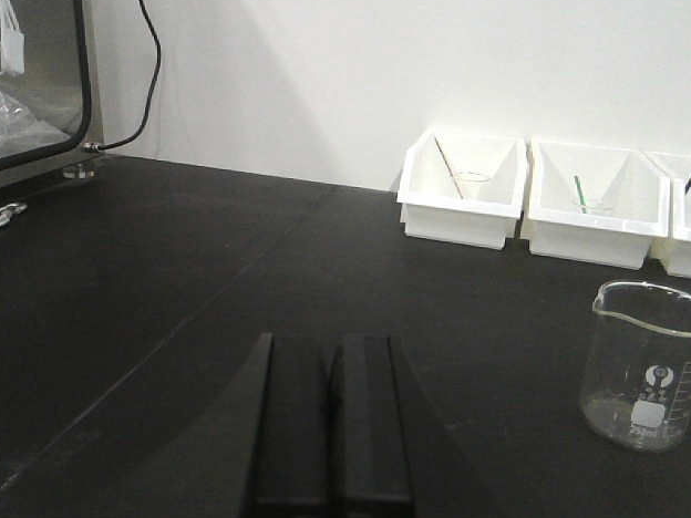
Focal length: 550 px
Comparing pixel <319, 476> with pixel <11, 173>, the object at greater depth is pixel <11, 173>.
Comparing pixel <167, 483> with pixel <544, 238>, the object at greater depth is pixel <544, 238>.
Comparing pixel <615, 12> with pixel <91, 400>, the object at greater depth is pixel <615, 12>.
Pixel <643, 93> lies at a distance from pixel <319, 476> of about 877 millimetres.
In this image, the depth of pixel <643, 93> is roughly 792 millimetres.
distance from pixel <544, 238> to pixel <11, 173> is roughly 713 millimetres
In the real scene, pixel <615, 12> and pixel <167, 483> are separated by 882 millimetres, point to point.
